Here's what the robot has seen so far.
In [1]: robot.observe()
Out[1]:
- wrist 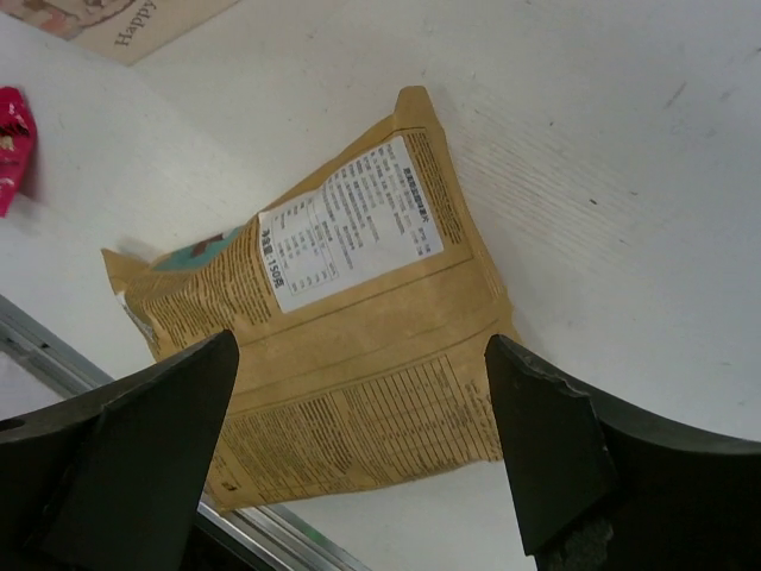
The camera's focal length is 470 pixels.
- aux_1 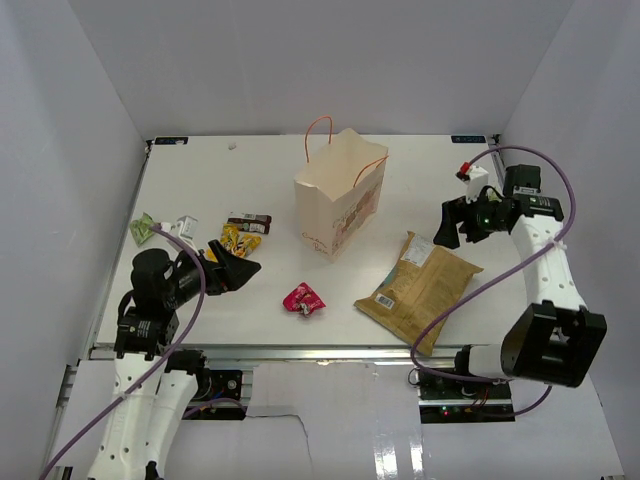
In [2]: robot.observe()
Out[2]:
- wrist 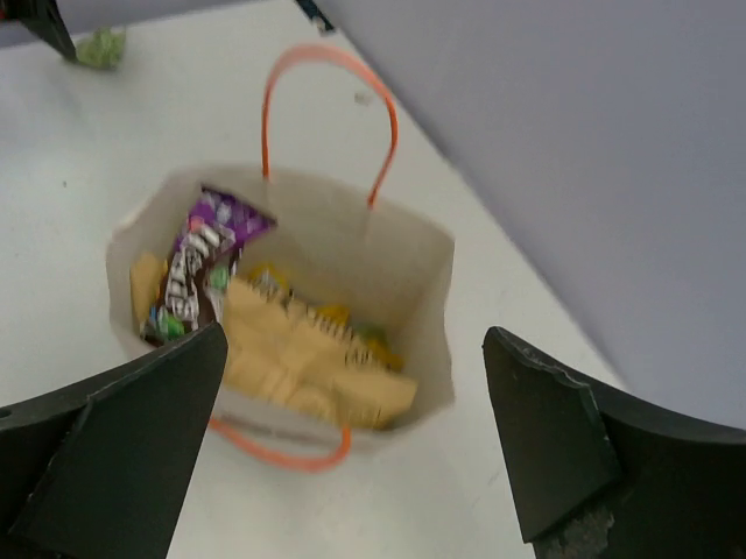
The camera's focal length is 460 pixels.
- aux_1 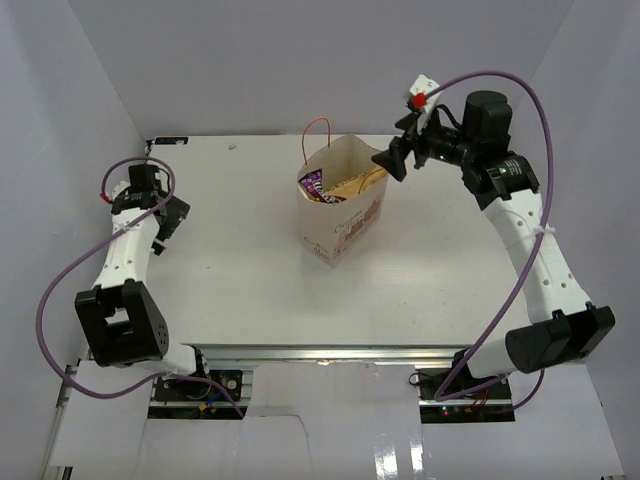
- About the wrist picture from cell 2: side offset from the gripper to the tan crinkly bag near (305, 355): Left by 3.9 centimeters.
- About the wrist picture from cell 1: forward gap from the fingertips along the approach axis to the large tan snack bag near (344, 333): 5.1 centimeters.
